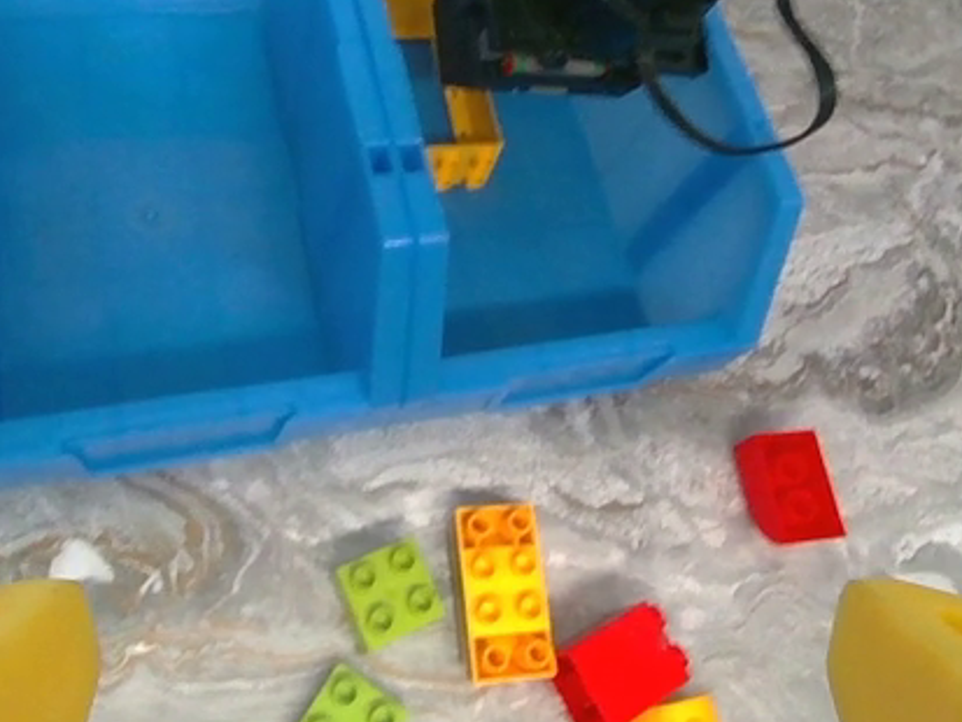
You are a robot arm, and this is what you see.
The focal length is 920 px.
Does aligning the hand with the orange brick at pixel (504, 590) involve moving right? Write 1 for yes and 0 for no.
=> 1
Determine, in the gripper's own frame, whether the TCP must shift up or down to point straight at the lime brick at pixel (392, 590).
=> down
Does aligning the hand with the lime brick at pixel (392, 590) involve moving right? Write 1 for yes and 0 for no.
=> 0
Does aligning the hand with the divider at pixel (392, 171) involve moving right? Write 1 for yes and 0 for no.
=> 0
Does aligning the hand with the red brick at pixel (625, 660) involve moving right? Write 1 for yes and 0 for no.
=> 1
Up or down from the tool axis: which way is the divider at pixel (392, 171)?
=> down
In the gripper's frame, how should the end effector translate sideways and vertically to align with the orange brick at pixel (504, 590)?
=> 1.7 centimetres right, then 17.8 centimetres down
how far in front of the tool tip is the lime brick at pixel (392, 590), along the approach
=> approximately 18.4 centimetres
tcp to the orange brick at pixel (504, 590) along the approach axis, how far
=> approximately 19.2 centimetres
